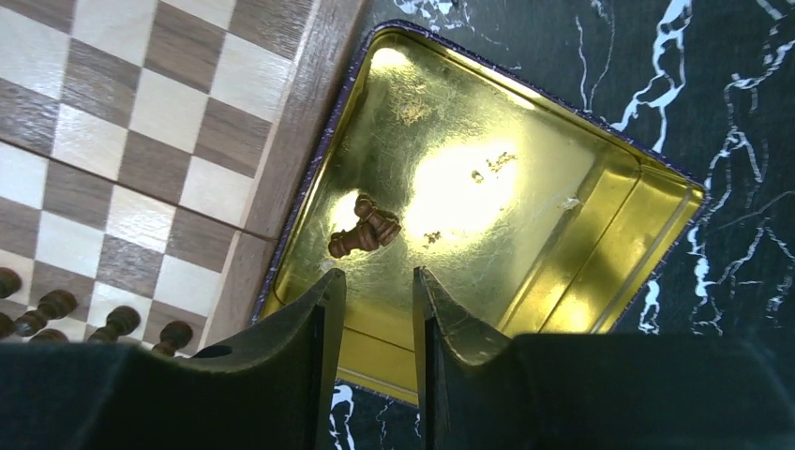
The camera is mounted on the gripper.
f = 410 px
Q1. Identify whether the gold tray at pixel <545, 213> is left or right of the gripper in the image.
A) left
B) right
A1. B) right

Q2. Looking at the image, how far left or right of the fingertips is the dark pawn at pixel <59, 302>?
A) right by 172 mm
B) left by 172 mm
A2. B) left by 172 mm

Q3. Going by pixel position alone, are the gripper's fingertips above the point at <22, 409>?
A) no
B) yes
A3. B) yes

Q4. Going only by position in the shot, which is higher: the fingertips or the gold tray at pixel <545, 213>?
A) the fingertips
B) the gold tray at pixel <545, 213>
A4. B) the gold tray at pixel <545, 213>

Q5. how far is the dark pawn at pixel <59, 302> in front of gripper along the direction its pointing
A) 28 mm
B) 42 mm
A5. A) 28 mm

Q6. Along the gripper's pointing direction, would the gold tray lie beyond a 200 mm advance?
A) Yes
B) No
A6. B) No

